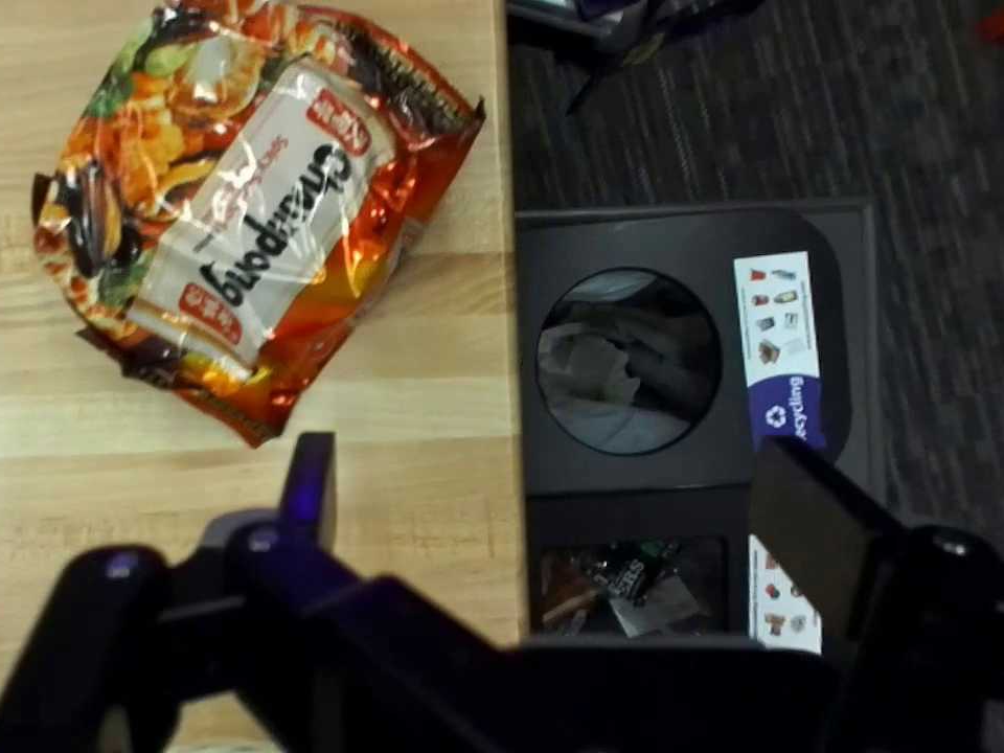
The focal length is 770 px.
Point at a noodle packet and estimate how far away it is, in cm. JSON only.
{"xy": [259, 209], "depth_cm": 29.1}
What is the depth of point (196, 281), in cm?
29.1
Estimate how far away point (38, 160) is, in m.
0.330
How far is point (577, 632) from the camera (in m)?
0.965
